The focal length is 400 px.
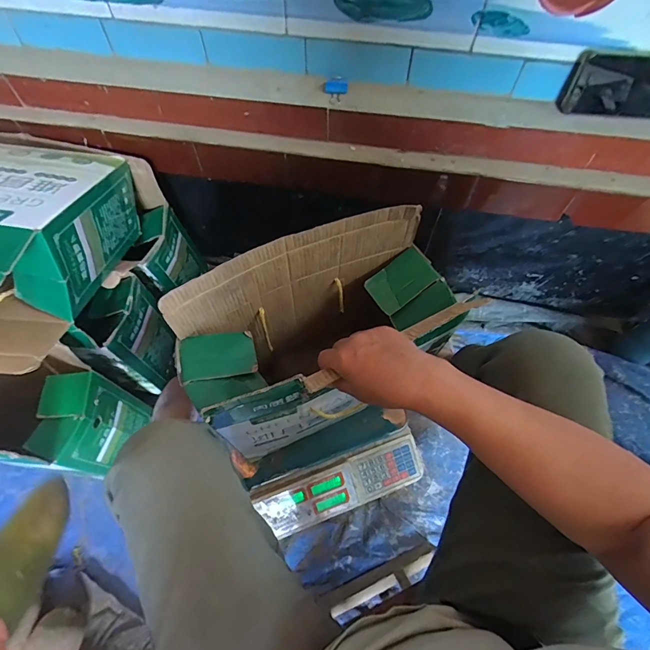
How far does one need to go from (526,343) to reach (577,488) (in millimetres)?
151

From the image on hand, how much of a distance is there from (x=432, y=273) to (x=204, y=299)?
1.031 ft

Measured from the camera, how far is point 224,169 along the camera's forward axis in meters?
0.70

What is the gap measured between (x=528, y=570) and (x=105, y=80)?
78.9 centimetres

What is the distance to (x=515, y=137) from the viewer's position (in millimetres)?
555

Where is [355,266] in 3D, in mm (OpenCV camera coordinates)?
(44, -84, 578)

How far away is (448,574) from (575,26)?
596 mm

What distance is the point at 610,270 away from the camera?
30.83 inches

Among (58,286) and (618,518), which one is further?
(58,286)

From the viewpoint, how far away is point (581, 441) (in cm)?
33.6

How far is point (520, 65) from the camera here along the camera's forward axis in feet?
1.64

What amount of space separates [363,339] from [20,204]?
439 millimetres

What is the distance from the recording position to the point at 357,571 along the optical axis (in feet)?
2.27

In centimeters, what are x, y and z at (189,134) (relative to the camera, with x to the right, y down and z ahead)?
(-20.4, -28.7, 60.5)

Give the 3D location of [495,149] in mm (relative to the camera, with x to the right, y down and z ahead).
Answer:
(248, -255, 583)

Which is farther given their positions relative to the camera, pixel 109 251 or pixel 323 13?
pixel 109 251

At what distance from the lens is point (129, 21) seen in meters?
0.55

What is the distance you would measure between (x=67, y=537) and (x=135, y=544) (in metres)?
0.51

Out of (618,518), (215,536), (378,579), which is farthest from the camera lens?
(378,579)

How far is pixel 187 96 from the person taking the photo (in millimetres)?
582

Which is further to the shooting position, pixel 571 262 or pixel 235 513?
pixel 571 262

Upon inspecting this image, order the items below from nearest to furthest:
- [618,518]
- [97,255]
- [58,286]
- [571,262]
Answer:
[618,518]
[58,286]
[97,255]
[571,262]

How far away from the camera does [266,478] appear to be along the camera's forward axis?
69.6cm
